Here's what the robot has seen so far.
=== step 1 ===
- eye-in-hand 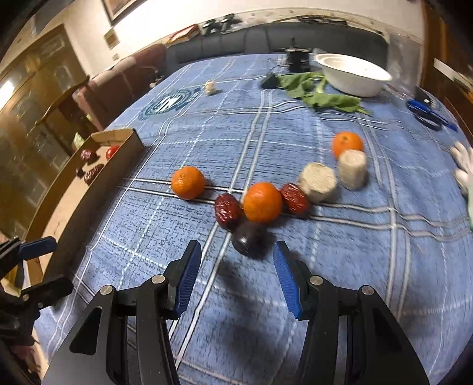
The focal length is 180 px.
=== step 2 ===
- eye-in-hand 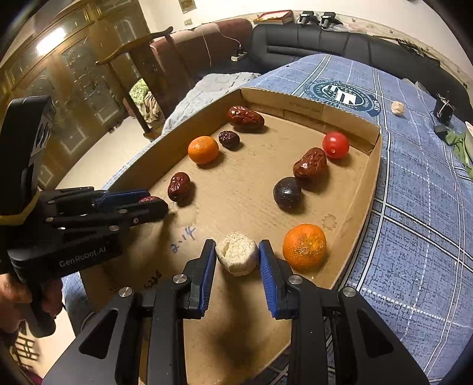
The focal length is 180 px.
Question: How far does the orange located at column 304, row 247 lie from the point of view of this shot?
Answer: approximately 10.4 centimeters

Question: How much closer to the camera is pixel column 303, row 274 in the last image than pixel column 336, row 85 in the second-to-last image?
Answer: 11.5 centimeters

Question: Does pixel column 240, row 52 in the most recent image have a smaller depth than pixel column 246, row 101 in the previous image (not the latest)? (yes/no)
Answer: no

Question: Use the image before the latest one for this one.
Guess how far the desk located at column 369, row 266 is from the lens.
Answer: approximately 10.0 centimeters

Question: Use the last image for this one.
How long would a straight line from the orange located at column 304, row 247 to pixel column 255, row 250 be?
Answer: approximately 3.1 centimeters

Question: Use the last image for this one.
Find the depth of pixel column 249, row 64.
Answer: approximately 115.6 centimeters

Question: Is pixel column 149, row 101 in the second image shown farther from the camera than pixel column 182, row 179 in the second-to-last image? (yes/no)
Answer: yes

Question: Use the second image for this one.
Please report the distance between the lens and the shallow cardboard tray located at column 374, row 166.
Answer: approximately 12.4 centimeters

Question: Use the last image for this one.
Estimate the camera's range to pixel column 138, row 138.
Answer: approximately 176.9 centimeters

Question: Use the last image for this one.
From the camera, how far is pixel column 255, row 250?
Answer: approximately 11.2 centimeters

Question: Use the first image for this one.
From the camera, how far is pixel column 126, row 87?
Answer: approximately 111.8 centimeters

